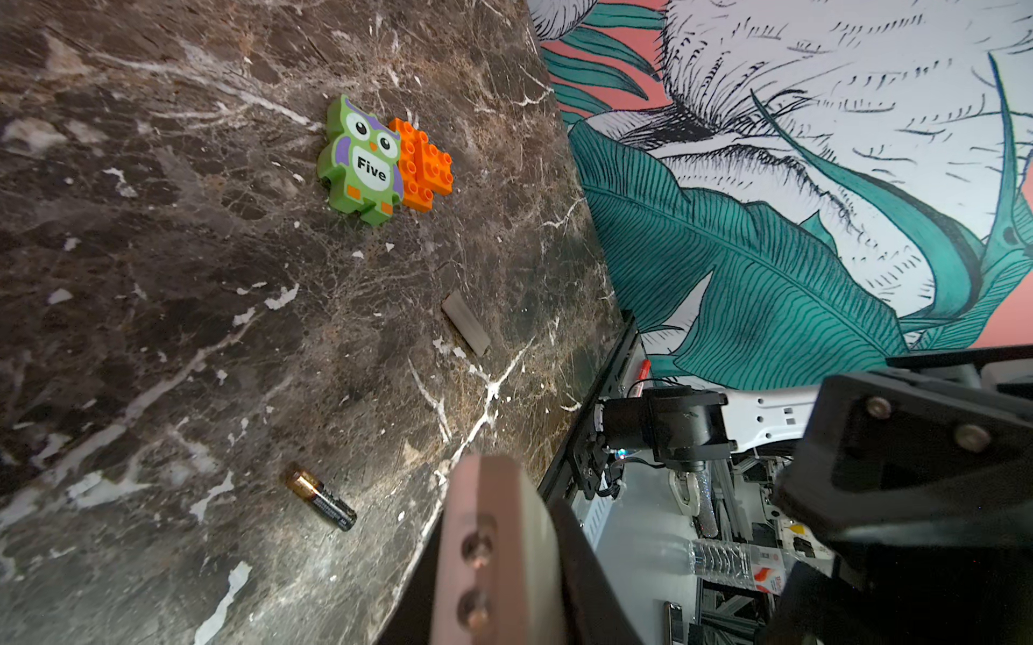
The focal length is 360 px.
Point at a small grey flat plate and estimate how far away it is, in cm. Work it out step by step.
Pixel: (466, 322)
Edges: (448, 296), (485, 352)
Size in the image = sqrt((485 - 448)^2 + (352 - 296)^2) = 67 px
True size ≈ 6.0 cm
Distance = focal length * true size / size in the image = 360 * 6.0 / 67 = 32.2 cm
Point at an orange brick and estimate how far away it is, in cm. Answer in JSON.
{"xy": [424, 167], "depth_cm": 28.8}
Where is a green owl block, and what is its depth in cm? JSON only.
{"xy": [361, 162], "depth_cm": 24.0}
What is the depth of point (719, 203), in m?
0.61
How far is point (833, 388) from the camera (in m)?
0.14
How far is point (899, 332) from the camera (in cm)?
55.6
